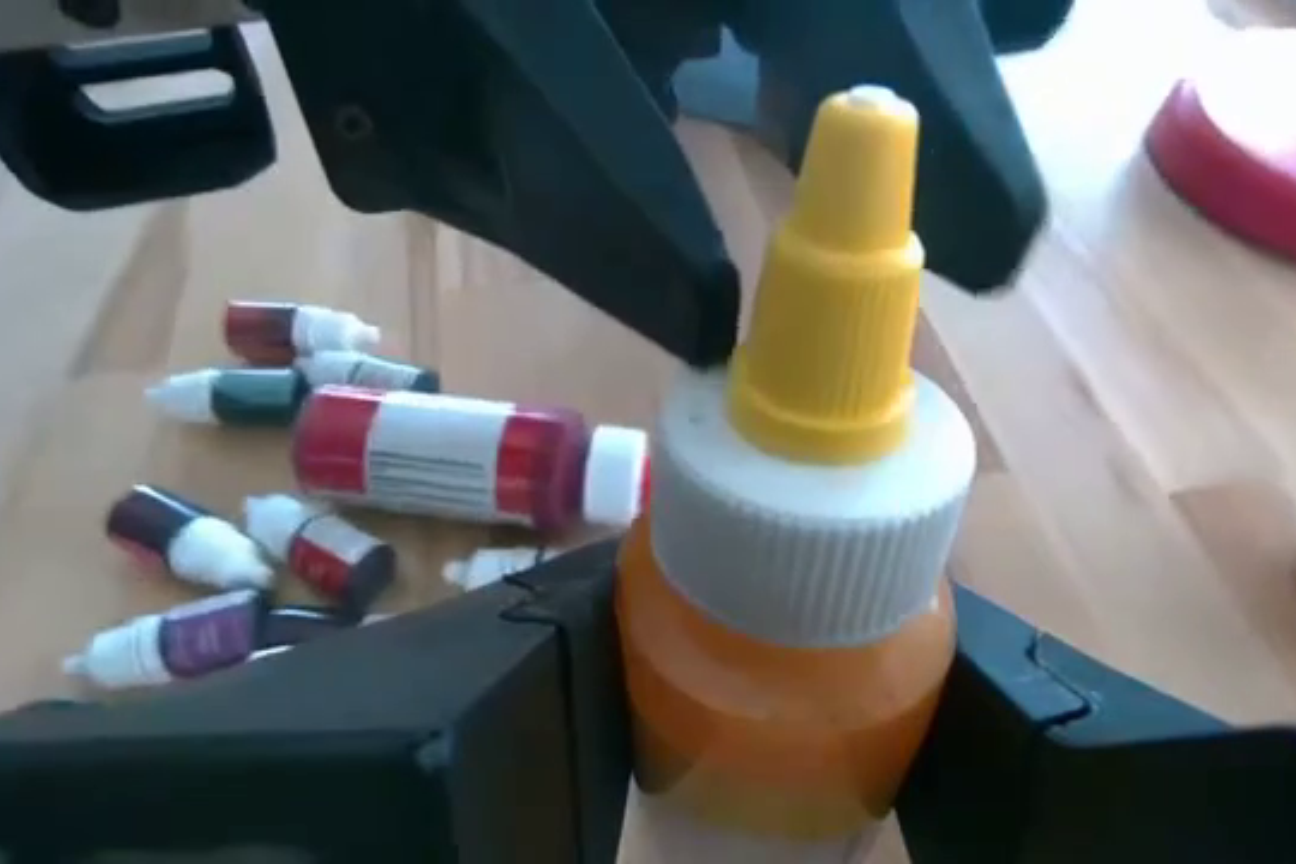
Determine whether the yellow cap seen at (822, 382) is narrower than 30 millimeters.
Yep

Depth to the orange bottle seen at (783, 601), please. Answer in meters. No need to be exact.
Its depth is about 0.06 meters.

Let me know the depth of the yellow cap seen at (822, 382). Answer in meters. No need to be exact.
Depth: 0.06 meters.

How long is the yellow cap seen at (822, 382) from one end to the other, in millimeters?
Probably 27 millimeters.

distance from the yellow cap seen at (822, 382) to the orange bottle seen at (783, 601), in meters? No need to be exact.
I'd say 0.02 meters.

